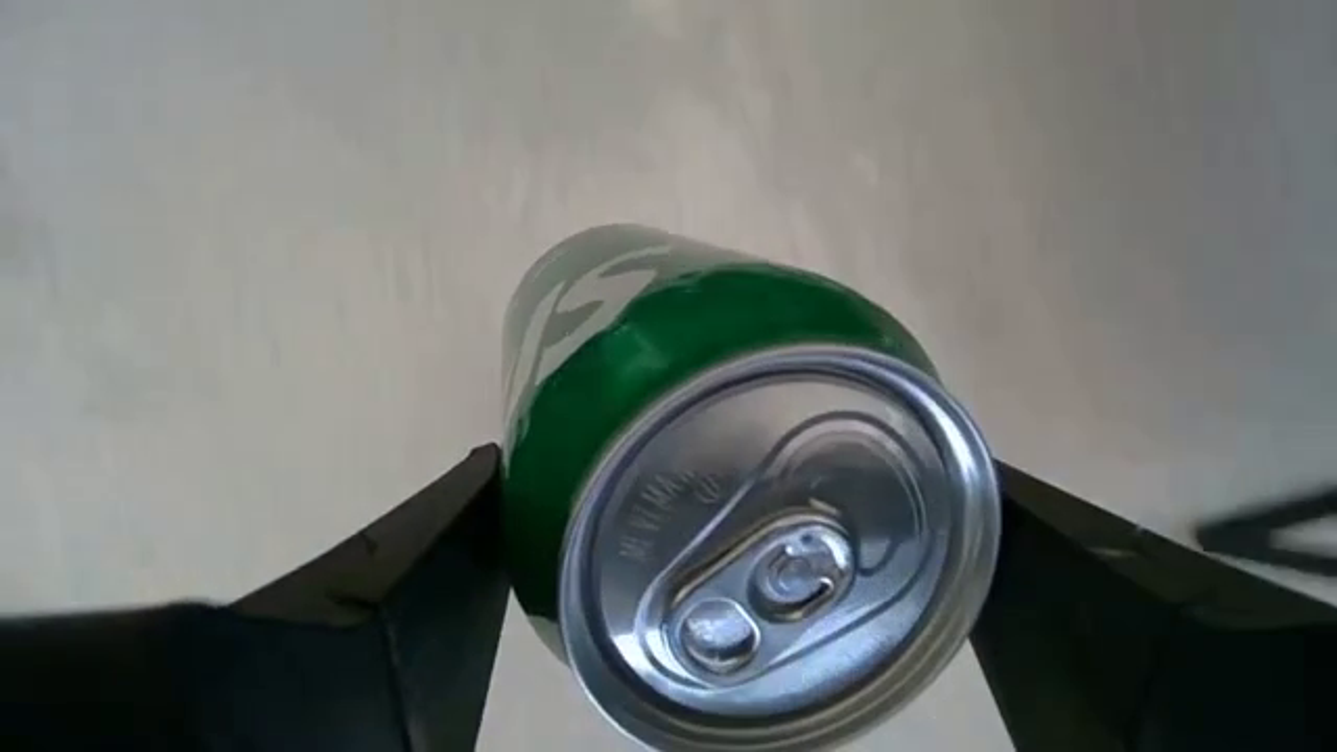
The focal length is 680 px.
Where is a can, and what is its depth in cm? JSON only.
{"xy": [748, 483], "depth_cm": 7.1}
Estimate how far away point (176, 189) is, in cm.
26.5
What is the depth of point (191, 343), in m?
0.26
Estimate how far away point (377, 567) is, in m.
0.07
